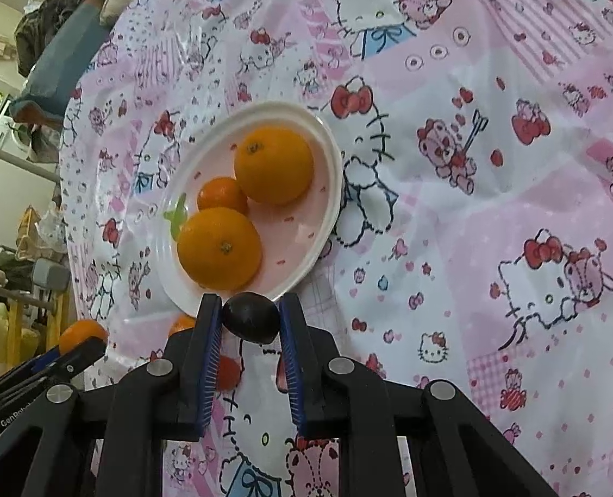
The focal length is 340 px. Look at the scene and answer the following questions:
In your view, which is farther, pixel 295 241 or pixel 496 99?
pixel 295 241

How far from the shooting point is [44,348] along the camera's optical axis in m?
1.395

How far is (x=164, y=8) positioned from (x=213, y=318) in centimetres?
68.6

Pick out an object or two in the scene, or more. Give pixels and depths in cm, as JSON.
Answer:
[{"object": "dark grape", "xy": [251, 317], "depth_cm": 11.6}]

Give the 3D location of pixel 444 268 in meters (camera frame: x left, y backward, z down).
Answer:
(-0.081, -0.186, 0.013)

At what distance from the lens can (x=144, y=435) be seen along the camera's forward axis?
5.3 centimetres

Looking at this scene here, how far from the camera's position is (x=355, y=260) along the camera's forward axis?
214mm

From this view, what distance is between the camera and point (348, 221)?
22.9 cm

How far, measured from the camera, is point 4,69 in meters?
1.692

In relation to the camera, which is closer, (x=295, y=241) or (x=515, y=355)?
(x=515, y=355)

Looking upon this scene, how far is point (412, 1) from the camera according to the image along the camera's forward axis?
0.228 meters

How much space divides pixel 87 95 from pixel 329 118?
483 millimetres

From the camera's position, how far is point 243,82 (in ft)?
1.055

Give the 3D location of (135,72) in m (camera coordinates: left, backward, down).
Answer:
(0.289, -0.469, -0.307)

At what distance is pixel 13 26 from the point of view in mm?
1680

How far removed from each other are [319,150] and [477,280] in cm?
14.9

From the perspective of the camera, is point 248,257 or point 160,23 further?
point 160,23

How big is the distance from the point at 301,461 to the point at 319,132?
0.235 m
